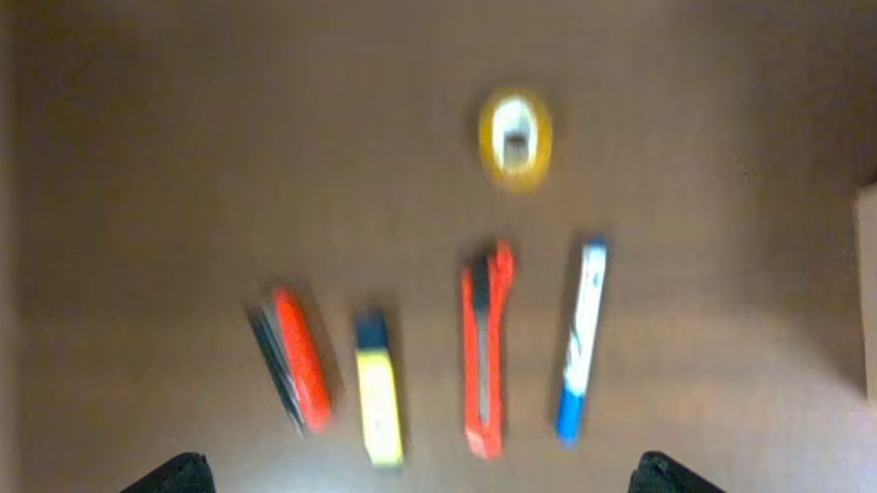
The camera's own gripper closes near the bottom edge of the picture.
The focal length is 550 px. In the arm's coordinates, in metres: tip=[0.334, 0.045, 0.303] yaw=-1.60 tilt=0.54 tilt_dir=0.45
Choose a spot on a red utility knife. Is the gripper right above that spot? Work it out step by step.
Red utility knife: at (489, 272)
Going straight down, the gripper lands at: (542, 339)
Offset right in the image ≈ -0.037 m
Offset up in the image ≈ 0.048 m
Image right, in the arm's axes = (cos(yaw), sin(yaw)) = (cos(-1.60), sin(-1.60)) = (-0.029, -1.000)
Image up, in the arm's axes = (-sin(yaw), cos(yaw)) = (1.000, -0.029)
Move = offset right * image right + offset up * image up = -0.037 * (-0.029, -1.000) + 0.048 * (1.000, -0.029) = (0.049, 0.036) m
Goal = tip + move = (0.334, 0.045) + (0.049, 0.036) = (0.383, 0.081) m
Distance to move = sqrt(0.049^2 + 0.036^2) = 0.061 m
Lined up (within 0.02 m)? 0.061 >= 0.02, so no
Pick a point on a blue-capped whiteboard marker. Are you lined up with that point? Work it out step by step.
Blue-capped whiteboard marker: at (593, 250)
Going straight down, the gripper lands at: (542, 339)
Offset right in the image ≈ 0.035 m
Offset up in the image ≈ 0.063 m
Image right, in the arm's axes = (cos(yaw), sin(yaw)) = (cos(-1.60), sin(-1.60)) = (-0.029, -1.000)
Image up, in the arm's axes = (-sin(yaw), cos(yaw)) = (1.000, -0.029)
Move = offset right * image right + offset up * image up = 0.035 * (-0.029, -1.000) + 0.063 * (1.000, -0.029) = (0.062, -0.037) m
Goal = tip + move = (0.334, 0.045) + (0.062, -0.037) = (0.396, 0.008) m
Distance to move = sqrt(0.062^2 + (-0.037)^2) = 0.072 m
Lined up (within 0.02 m)? 0.072 >= 0.02, so no
